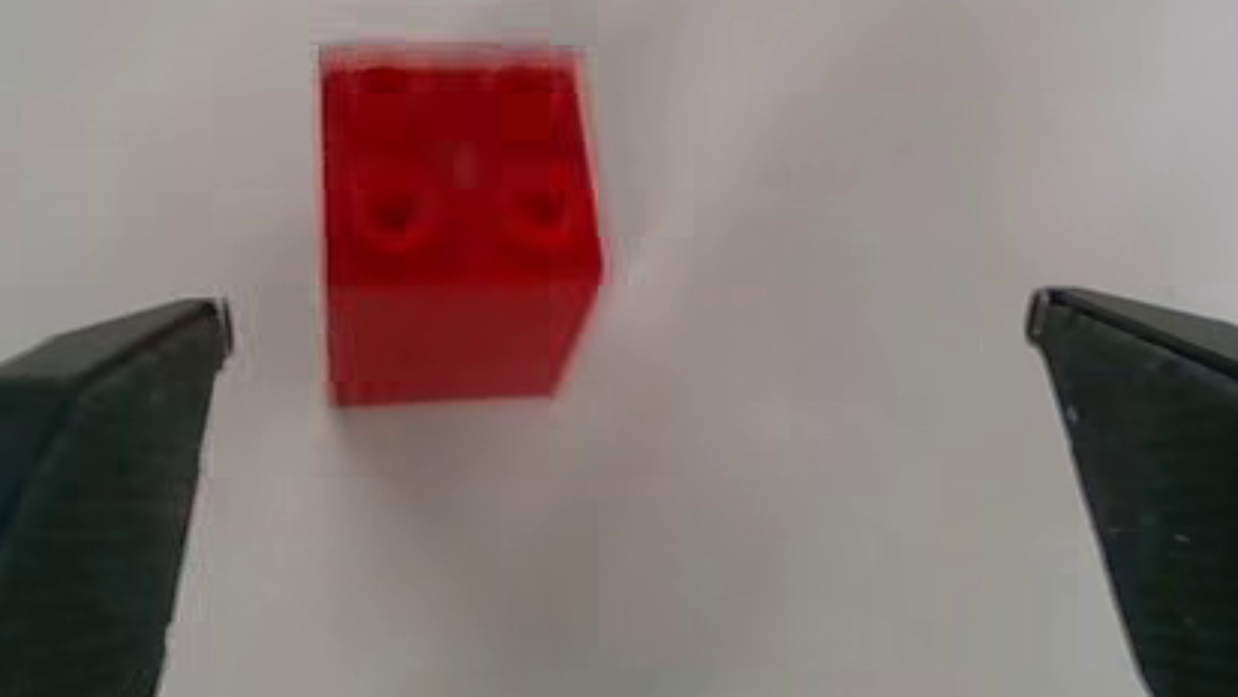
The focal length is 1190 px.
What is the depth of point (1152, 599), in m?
0.084
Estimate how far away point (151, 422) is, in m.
0.086
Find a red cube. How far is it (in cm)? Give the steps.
Pixel: (455, 223)
Opposite edges: (321, 227), (595, 220)
Size in pixels = √((595 - 321)² + (227 - 220)²) = 274 px
Real size ≈ 3.2 cm
Depth = focal length × real size / size in pixels = 1190 × 3.2 / 274 = 13.9 cm
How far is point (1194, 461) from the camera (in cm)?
7.9
